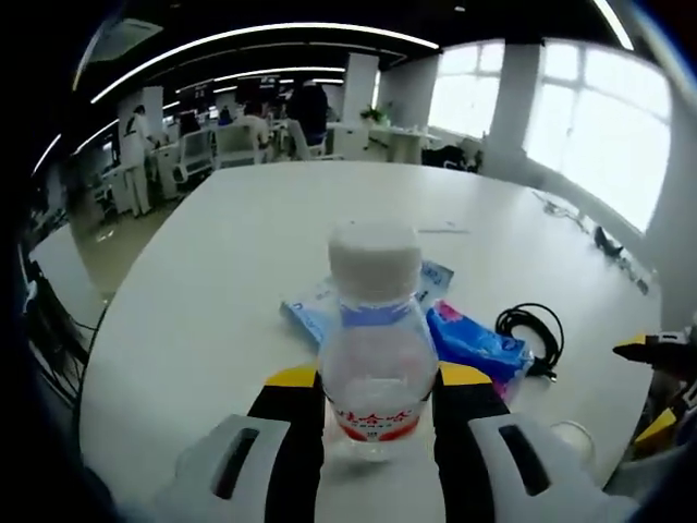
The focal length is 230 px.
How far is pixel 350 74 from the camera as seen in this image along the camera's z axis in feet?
13.035

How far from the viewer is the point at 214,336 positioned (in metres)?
0.214

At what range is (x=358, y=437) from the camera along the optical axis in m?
0.094

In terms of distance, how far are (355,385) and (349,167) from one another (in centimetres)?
84.0

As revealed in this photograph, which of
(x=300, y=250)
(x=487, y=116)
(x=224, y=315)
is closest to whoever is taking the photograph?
(x=224, y=315)

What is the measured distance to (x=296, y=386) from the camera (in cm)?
8.3

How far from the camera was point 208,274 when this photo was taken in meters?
0.289

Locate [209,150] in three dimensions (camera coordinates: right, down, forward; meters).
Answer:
(-1.771, -1.281, 1.836)

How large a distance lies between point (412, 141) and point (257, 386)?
3.652 metres

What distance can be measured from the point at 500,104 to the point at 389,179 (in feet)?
9.244

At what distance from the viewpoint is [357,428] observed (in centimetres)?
8.7

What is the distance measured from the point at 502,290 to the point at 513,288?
0.100 feet

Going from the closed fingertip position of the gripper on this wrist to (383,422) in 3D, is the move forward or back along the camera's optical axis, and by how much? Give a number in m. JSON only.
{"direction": "back", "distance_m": 0.042}

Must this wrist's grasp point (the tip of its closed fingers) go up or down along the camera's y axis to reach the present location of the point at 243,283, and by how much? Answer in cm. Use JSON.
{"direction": "up", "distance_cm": 2.8}

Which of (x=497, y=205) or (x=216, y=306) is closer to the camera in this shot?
(x=216, y=306)

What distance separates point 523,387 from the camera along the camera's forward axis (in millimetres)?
202

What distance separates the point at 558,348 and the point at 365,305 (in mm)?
327

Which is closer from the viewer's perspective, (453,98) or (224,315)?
(224,315)

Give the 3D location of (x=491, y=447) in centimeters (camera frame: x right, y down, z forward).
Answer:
(3.3, 4.9, 4.2)

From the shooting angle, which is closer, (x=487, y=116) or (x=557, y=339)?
(x=557, y=339)

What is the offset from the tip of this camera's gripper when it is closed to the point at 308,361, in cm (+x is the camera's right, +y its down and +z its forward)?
(-6.1, 4.5, 9.2)

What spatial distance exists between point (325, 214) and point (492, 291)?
358 mm

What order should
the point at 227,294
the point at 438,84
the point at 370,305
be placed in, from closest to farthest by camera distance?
the point at 370,305 → the point at 227,294 → the point at 438,84

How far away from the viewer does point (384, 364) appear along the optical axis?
0.081 metres

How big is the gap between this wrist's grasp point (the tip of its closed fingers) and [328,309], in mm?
144

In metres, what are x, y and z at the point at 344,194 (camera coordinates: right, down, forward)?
(-0.067, -0.188, 0.573)

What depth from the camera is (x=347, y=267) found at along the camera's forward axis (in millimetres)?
77
